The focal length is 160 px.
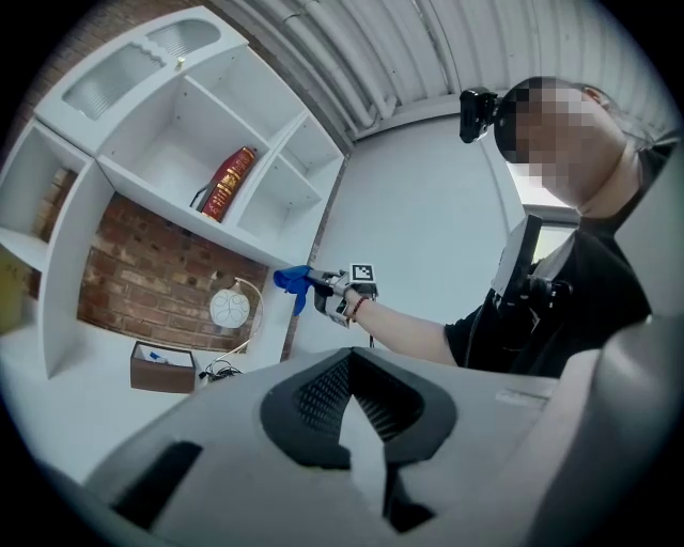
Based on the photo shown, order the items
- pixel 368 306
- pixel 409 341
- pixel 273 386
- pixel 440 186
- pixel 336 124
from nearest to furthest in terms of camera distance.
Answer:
pixel 273 386
pixel 409 341
pixel 368 306
pixel 440 186
pixel 336 124

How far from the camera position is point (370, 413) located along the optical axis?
0.283ft

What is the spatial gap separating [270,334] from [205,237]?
17.78 inches

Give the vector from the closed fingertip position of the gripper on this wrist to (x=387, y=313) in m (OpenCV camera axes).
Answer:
(0.086, 0.039, 0.241)

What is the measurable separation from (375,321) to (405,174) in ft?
3.25

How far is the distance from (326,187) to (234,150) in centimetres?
41.1

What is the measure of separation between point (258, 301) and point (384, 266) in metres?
0.64

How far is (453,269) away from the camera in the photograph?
609mm

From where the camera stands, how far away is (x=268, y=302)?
2.153ft

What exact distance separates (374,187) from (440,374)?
115.5 centimetres

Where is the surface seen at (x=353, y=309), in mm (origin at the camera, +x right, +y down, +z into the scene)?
(19, 87, 377)

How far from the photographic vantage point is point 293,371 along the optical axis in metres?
0.07

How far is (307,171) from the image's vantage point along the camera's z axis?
2.809 feet

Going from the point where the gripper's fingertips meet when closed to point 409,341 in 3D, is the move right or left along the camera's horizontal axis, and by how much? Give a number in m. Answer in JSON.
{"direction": "right", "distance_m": 0.125}

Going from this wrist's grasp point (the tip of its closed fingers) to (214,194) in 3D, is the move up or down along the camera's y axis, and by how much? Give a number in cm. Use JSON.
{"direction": "up", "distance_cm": 27.0}

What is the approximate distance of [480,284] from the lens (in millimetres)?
532

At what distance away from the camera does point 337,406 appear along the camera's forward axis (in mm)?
84

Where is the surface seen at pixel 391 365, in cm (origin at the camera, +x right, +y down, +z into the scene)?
(2.5, 5.1, 8.0)

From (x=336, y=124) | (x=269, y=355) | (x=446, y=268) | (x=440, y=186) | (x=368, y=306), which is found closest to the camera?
(x=368, y=306)

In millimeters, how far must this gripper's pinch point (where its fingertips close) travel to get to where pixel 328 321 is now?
777

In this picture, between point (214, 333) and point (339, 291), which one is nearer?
point (339, 291)

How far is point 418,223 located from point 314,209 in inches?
20.22

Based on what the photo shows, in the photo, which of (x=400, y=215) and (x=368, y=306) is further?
(x=400, y=215)

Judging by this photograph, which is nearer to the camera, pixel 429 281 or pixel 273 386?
pixel 273 386

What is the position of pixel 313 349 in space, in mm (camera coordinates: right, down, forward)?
(-174, 429, 839)

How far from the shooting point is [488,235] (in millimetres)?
562

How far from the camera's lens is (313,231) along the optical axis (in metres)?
0.64
